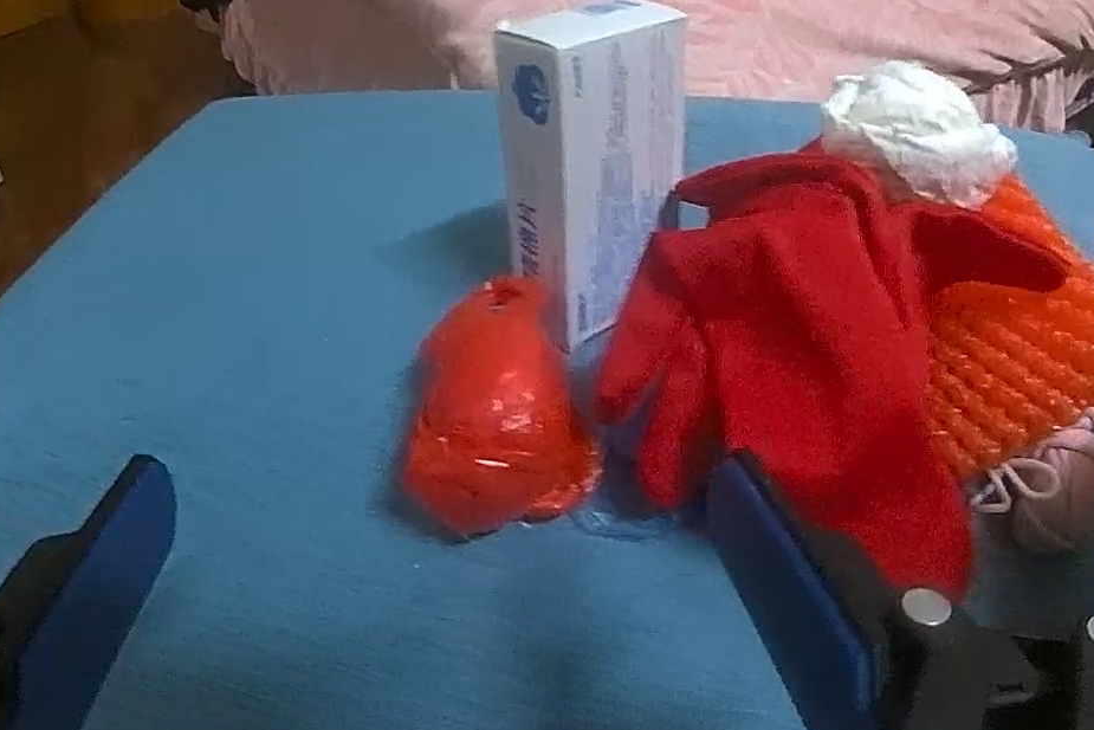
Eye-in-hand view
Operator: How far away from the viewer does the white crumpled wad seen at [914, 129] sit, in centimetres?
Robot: 16.6 centimetres
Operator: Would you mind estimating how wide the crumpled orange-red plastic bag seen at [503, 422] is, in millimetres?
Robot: 43 millimetres
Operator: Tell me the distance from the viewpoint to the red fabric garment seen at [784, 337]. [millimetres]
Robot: 157 millimetres
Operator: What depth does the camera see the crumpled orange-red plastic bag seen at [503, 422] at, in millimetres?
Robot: 169 millimetres
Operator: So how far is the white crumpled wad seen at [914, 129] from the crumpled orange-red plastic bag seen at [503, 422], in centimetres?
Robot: 13.7 centimetres
